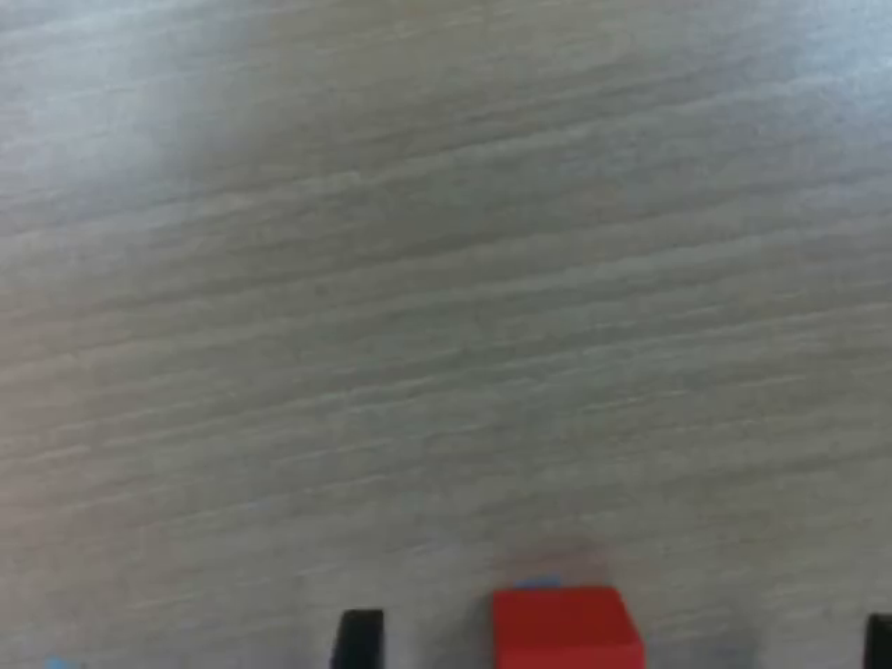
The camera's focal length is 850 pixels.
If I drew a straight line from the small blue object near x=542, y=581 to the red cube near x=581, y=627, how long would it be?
1.9 cm.
